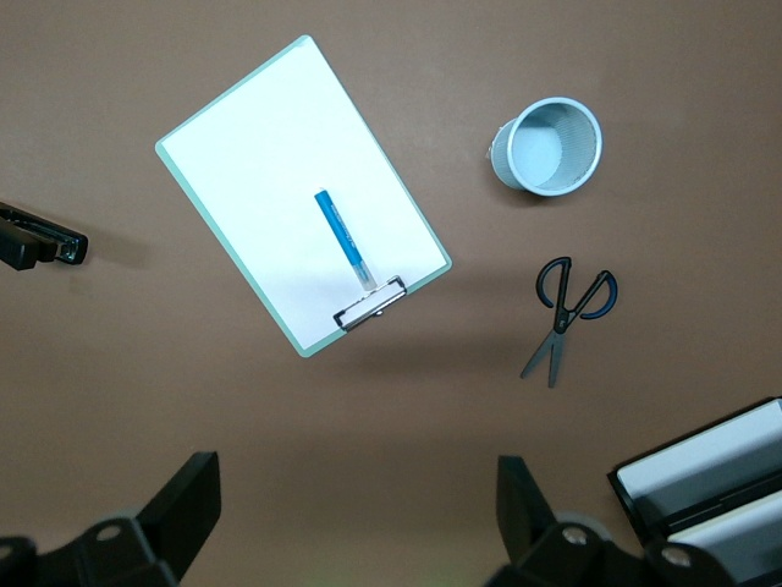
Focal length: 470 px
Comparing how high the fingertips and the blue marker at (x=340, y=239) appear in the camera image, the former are lower.
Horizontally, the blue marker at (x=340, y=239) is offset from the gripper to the left.
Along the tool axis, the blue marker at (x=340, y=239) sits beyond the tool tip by 39.8 cm.
